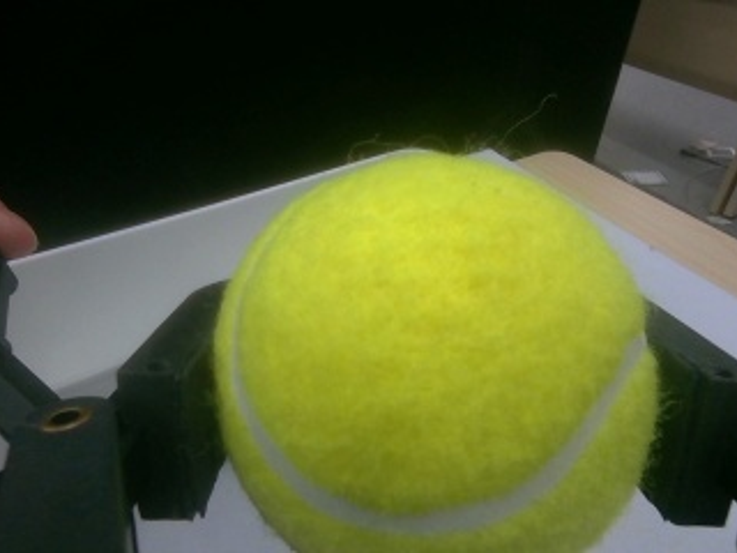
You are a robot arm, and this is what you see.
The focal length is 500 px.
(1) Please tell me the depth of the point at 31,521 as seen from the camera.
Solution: Approximately 4.7 centimetres.
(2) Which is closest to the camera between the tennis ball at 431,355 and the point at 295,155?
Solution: That's the tennis ball at 431,355.
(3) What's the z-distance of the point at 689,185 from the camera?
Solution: The camera is 172.9 centimetres from the point at 689,185.
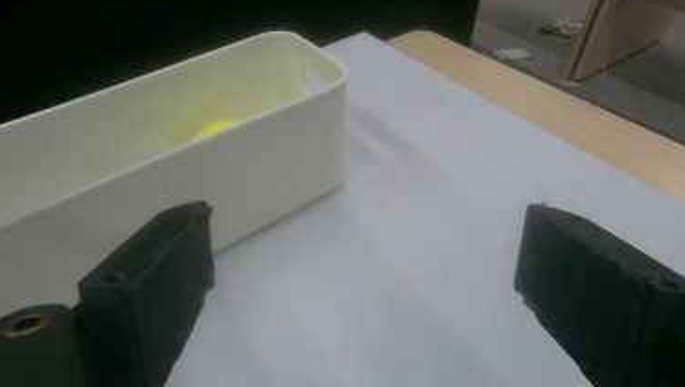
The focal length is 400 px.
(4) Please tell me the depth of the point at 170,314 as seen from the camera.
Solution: Approximately 7.3 centimetres.
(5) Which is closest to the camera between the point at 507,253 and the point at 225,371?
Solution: That's the point at 225,371.
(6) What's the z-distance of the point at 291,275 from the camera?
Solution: The camera is 26.1 centimetres from the point at 291,275.
